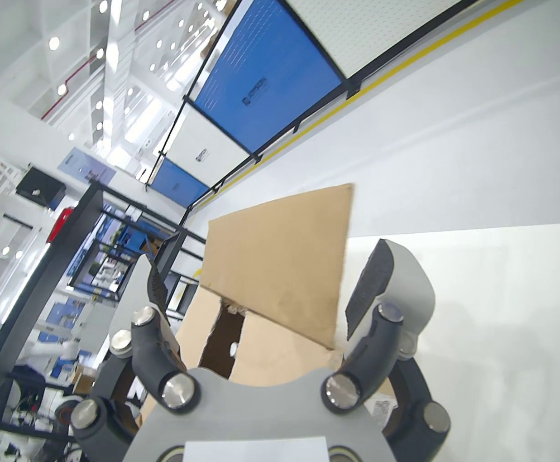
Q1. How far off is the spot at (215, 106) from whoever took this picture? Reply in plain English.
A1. It's about 238.3 centimetres away.

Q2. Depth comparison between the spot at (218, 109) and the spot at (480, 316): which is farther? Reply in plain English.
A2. the spot at (218, 109)

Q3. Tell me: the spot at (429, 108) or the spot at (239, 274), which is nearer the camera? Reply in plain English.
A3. Going with the spot at (239, 274).

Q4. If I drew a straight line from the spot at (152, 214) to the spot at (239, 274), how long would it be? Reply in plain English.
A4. 65.0 centimetres or so.

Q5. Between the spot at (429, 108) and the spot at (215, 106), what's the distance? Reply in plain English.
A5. Straight line: 208.2 centimetres.

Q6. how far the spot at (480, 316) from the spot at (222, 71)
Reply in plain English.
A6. About 253.5 centimetres.

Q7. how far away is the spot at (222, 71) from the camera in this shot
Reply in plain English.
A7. 203.2 centimetres.

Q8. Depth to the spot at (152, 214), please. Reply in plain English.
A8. Around 75.9 centimetres.

